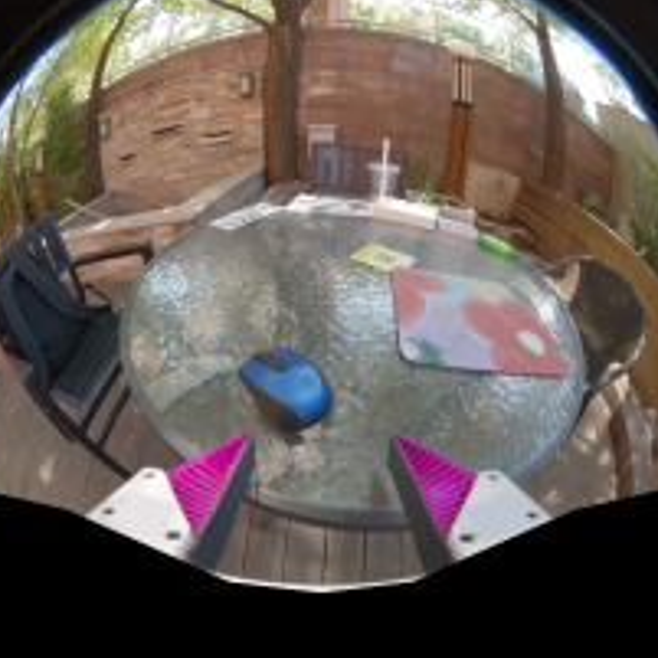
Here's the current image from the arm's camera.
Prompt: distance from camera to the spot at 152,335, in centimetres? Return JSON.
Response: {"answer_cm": 29.9}

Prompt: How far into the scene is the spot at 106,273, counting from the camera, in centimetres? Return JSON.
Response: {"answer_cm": 178.2}

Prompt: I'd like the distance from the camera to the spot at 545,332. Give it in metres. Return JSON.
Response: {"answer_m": 0.339}

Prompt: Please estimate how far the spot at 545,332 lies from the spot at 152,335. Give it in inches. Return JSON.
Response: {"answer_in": 21.3}

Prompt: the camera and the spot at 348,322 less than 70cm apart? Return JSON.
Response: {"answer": true}

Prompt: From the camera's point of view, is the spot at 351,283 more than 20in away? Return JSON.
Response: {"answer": false}

